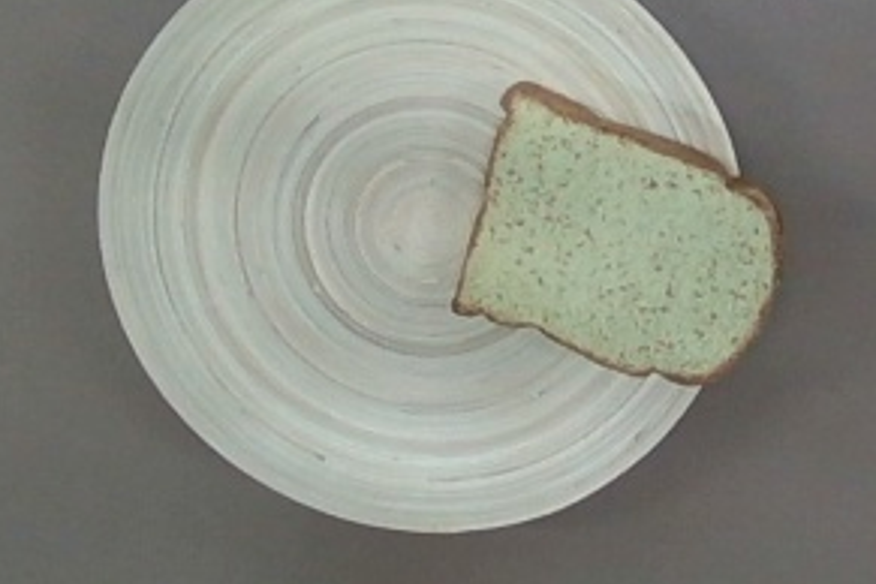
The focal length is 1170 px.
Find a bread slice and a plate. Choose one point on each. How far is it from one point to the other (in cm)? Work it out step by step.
Bread slice: pixel (621, 245), depth ≈ 53.1 cm
Plate: pixel (305, 124), depth ≈ 55.1 cm
Difference in the image plane ≈ 15.9 cm
Depth difference = 55.1 - 53.1 = 2.0 cm
Total distance = √(difference in the image plane² + depth difference²) = √(15.9² + 2.0²) = 16.0 cm
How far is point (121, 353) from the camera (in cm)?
60.3
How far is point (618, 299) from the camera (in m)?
0.539
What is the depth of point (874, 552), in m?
0.628
